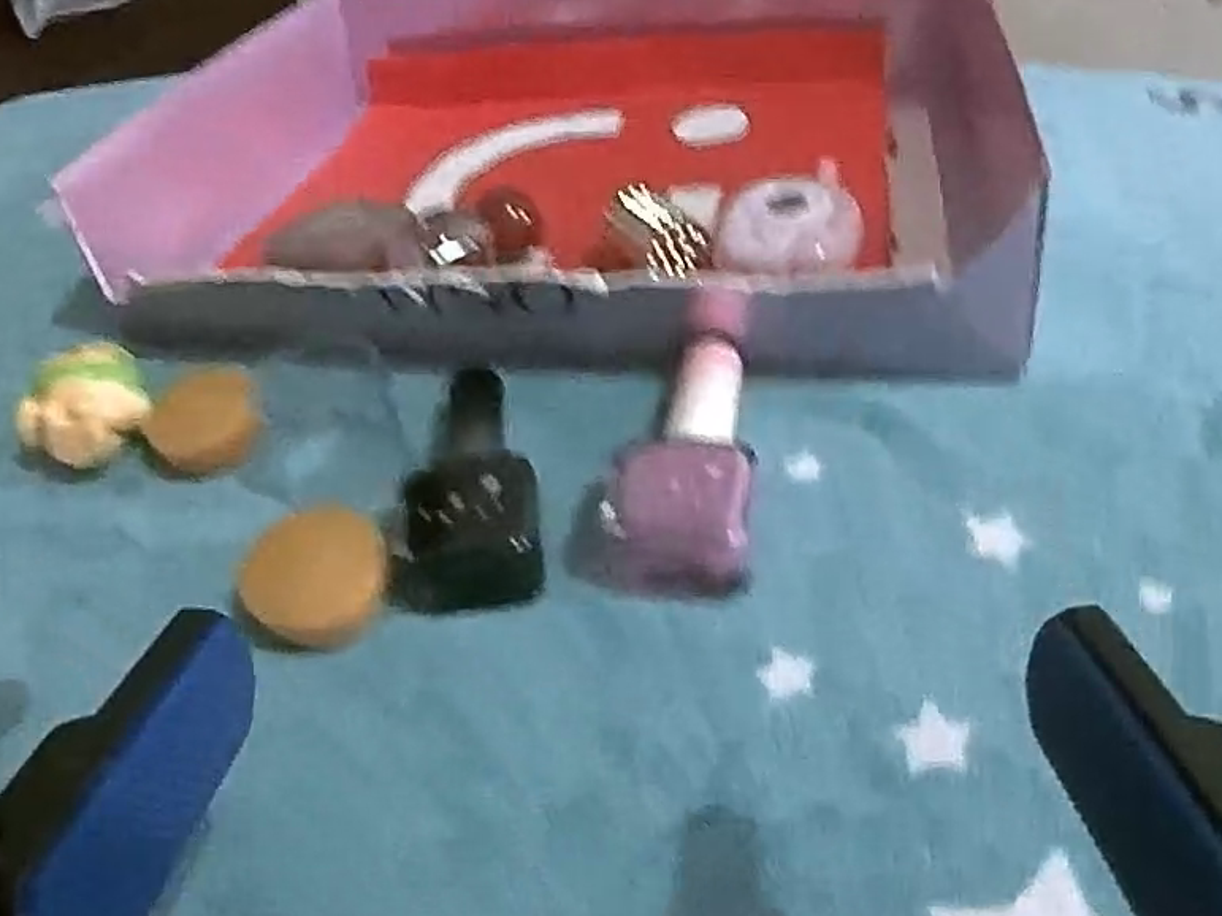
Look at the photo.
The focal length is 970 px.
Is it true or false that the purple nail polish bottle at 674,512 lies on the side of the black nail polish bottle at 471,541 opposite the right?
a: false b: true
-> a
Coming at the purple nail polish bottle at 674,512 from the side opposite the black nail polish bottle at 471,541: is that the right or left in the camera image?
a: left b: right
-> b
If the photo were flipped vertically, which side would the pink-walled box at 162,205 be on, right or left?
a: right b: left
-> b
